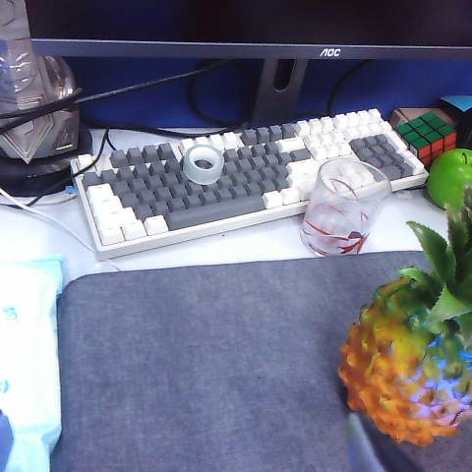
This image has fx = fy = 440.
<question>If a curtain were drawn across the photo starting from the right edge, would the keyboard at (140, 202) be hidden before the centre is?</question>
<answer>No.</answer>
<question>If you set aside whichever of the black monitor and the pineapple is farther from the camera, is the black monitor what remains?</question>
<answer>No.</answer>
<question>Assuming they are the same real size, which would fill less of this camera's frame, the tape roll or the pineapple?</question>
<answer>The tape roll.</answer>
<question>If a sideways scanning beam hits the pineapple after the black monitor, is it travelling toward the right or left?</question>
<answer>Right.</answer>
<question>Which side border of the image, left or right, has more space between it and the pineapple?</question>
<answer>Left.</answer>
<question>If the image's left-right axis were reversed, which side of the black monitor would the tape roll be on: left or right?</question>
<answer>Right.</answer>
